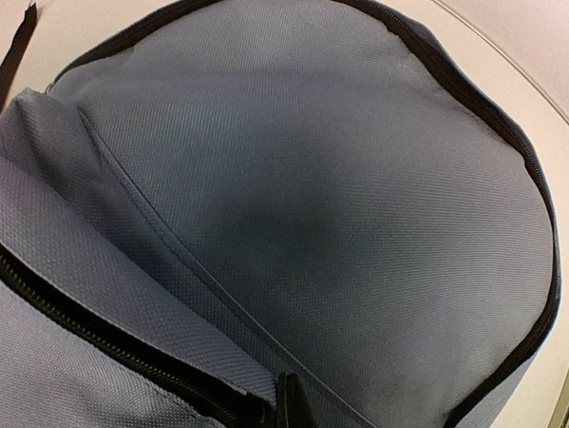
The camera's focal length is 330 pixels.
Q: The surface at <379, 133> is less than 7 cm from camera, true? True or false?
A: false
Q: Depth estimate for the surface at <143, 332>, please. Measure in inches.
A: 3.1 in
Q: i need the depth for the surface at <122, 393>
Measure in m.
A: 0.088 m
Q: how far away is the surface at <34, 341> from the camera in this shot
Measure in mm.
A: 83 mm
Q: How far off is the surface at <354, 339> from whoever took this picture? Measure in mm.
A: 132 mm
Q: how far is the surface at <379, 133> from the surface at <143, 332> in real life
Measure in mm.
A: 133 mm
